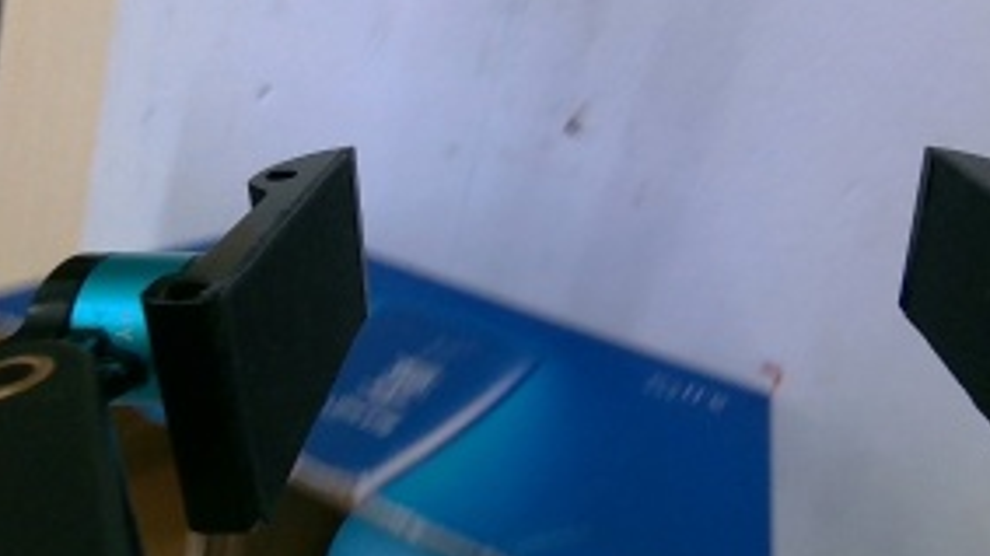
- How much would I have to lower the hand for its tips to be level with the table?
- 21.2 cm
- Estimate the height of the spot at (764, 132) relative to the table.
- 0.0 cm
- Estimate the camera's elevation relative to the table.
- 32.3 cm
